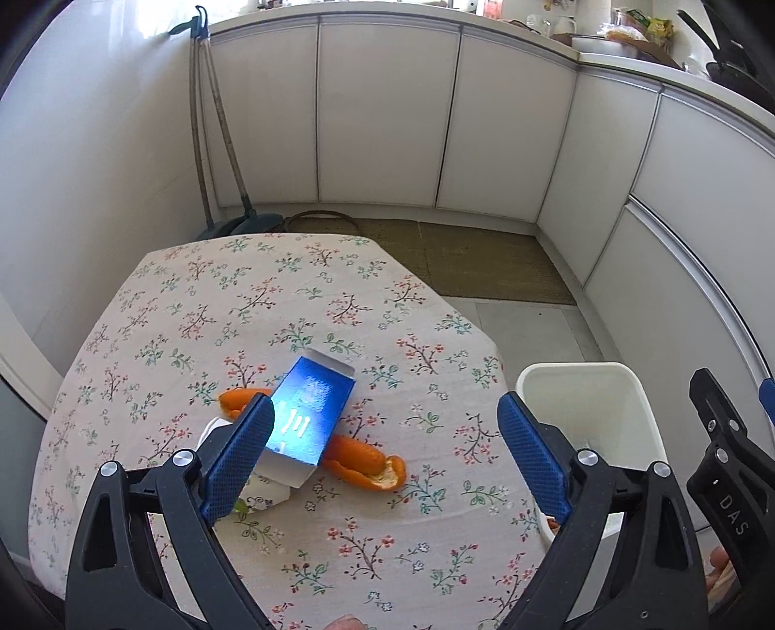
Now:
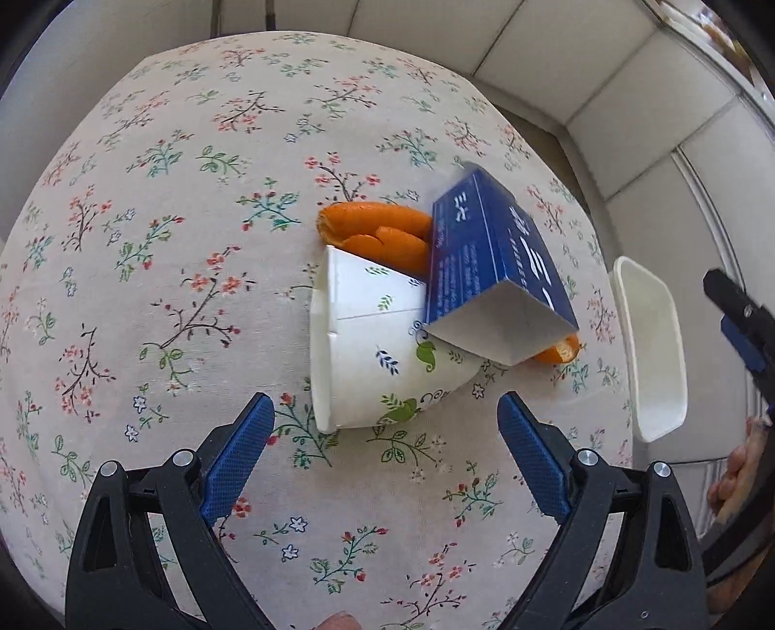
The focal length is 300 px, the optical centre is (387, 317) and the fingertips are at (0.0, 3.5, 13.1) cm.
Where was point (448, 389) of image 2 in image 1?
[269, 499]
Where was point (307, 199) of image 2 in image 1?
[222, 386]
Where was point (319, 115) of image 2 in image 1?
[236, 322]
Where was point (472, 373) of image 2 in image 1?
[286, 493]
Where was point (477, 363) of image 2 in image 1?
[285, 487]
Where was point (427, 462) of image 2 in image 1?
[270, 544]
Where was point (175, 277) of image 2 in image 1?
[157, 426]
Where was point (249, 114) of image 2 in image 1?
[197, 325]
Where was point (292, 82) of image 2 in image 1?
[224, 294]
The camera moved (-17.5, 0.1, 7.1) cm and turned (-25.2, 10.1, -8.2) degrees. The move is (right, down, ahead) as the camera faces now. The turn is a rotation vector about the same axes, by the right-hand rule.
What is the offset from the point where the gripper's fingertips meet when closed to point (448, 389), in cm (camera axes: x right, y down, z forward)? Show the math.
Same point in image 1: (269, 499)
Lens distortion: too large to triangulate
Estimated depth ≈ 13.9 cm
Right of the camera ≈ 2.9 cm
Down from the camera ≈ 3.5 cm
From the fingertips = (right, down, depth) − fingertips = (2.9, 3.5, 13.9) − (0.0, 3.5, 13.1) = (2.9, 0.0, 0.8) cm
Would closing now pinch that exact spot? maybe
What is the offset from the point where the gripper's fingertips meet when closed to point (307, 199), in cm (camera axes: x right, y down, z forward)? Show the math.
Same point in image 1: (222, 386)
Lens distortion: too large to triangulate
Estimated depth ≈ 17.4 cm
Right of the camera ≈ -5.1 cm
Down from the camera ≈ -7.4 cm
From the fingertips = (right, down, depth) − fingertips = (-5.1, -7.4, 17.4) − (0.0, 3.5, 13.1) = (-5.1, -10.9, 4.3) cm
Would closing now pinch that exact spot? no
